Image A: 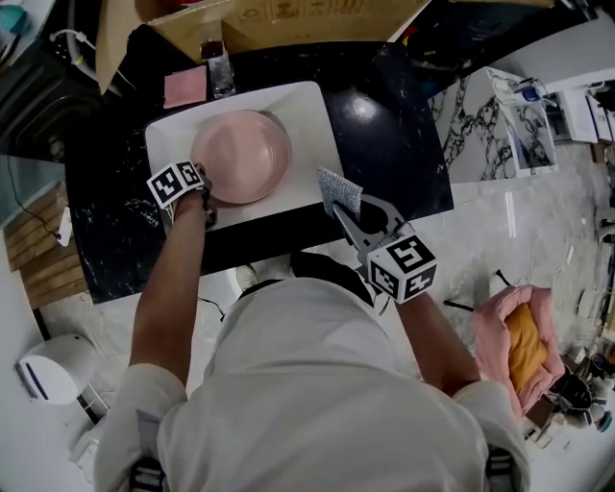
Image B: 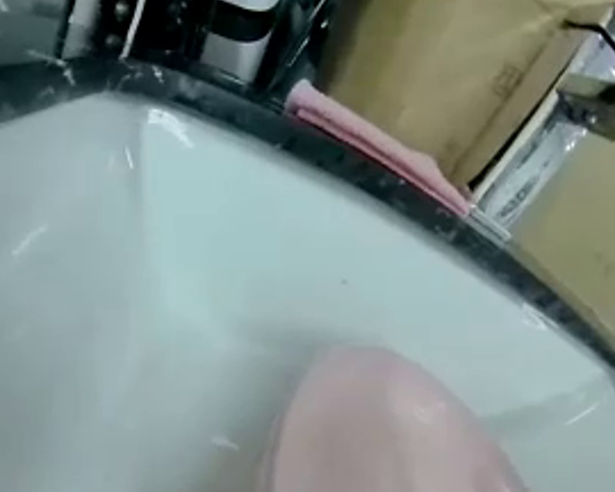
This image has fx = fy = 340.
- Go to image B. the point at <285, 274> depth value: 7 inches
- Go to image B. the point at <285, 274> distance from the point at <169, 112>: 4 inches
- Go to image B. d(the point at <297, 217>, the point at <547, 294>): 7 inches
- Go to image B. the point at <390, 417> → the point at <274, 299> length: 4 inches
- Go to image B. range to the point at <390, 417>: 7 inches
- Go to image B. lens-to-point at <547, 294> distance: 8 inches
